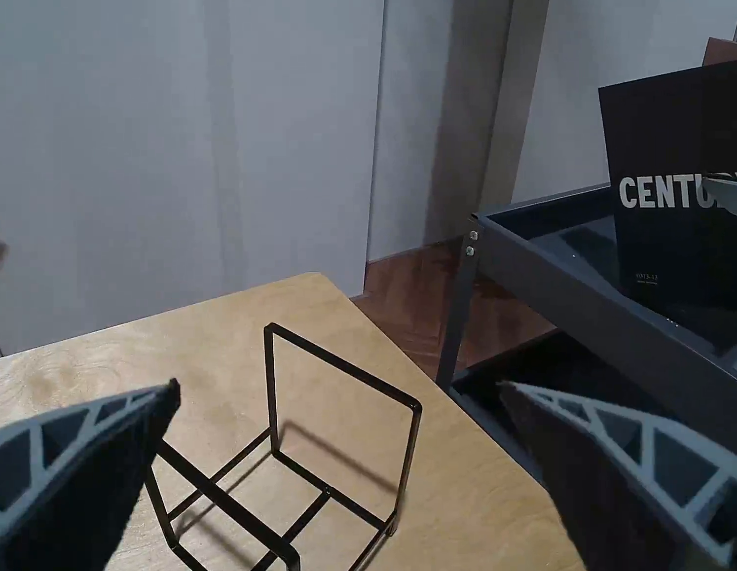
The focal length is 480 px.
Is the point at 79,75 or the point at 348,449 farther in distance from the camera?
the point at 79,75

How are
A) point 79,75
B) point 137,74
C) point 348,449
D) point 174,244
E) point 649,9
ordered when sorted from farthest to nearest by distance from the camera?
point 649,9 → point 174,244 → point 137,74 → point 79,75 → point 348,449

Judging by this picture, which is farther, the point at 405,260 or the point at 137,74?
the point at 405,260

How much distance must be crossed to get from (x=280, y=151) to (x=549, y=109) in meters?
1.253

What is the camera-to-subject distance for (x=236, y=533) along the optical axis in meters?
0.340

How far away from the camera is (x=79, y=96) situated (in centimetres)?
120.3

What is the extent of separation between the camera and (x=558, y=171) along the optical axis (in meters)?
2.256

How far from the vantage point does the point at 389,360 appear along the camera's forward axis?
0.506 metres

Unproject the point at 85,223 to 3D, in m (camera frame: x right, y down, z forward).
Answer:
(-0.869, -0.184, 1.386)

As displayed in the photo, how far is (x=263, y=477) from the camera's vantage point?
1.246ft

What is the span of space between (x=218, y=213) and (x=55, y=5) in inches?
30.86

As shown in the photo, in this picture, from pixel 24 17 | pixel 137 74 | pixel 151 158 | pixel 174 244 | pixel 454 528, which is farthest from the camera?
pixel 174 244

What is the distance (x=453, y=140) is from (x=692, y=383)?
1.856 meters

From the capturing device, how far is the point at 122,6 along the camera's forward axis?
114.7 cm

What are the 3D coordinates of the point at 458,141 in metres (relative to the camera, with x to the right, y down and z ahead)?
(0.400, -0.634, 2.083)

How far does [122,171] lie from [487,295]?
143.3 cm

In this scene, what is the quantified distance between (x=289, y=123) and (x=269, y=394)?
3.935ft

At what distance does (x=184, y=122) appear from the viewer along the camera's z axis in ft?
4.583

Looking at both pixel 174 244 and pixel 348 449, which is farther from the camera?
pixel 174 244

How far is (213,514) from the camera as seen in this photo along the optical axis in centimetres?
35.0

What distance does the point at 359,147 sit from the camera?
1.587 meters

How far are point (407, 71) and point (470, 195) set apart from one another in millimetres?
746

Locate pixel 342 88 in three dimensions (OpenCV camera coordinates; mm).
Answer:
(-79, -611, 1438)
